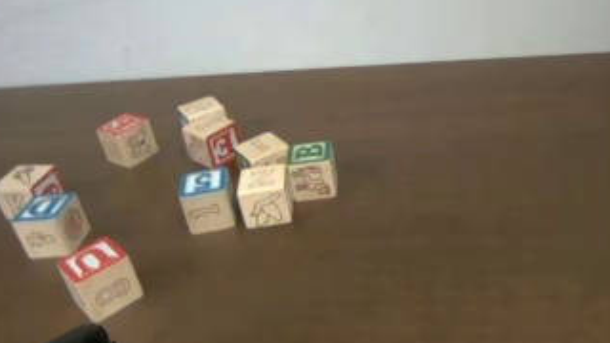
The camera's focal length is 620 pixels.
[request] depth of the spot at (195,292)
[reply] ~38.1 centimetres
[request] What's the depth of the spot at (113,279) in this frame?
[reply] ~37.3 centimetres
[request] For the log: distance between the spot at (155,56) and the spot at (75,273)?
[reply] ~35.1 centimetres
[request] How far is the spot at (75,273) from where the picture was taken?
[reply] ~36.9 centimetres
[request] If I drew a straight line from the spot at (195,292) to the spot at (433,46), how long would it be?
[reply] ~34.8 centimetres
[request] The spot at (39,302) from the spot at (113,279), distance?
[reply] ~5.9 centimetres
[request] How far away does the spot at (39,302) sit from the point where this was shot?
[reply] ~40.1 centimetres
